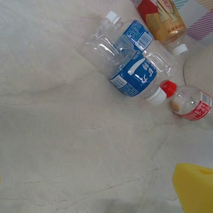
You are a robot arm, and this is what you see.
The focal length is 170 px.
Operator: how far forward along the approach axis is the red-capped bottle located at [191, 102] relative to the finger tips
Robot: About 21.8cm.
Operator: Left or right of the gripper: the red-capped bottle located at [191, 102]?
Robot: Right.
